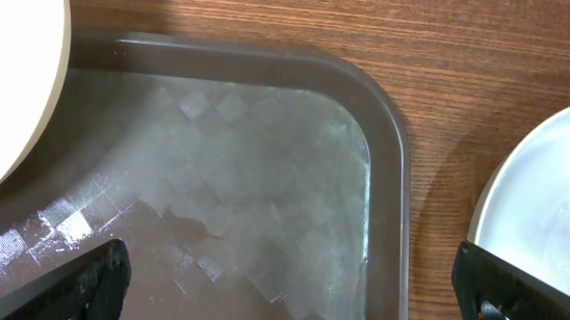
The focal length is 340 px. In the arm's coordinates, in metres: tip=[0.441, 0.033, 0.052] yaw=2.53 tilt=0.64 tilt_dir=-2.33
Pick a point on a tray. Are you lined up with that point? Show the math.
Tray: pixel (218, 156)
Going straight down, the gripper lands at: (276, 237)
Error right in the picture ≈ -0.028 m
Error up in the picture ≈ 0.037 m
Picture right, in the arm's axes = (cos(yaw), sin(yaw)) = (cos(2.53), sin(2.53)) = (-0.819, 0.574)
Picture up, in the arm's axes = (-sin(yaw), cos(yaw)) = (-0.574, -0.819)
Move = error right × picture right + error up × picture up = -0.028 × (-0.819, 0.574) + 0.037 × (-0.574, -0.819) = (0.002, -0.046) m
Target = tip + move = (0.441, 0.033) + (0.002, -0.046) = (0.443, -0.013) m
Length of the move = √(0.002² + (-0.046)²) = 0.046 m
Lined up (within 0.02 m)? 0.046 ≥ 0.02, so no
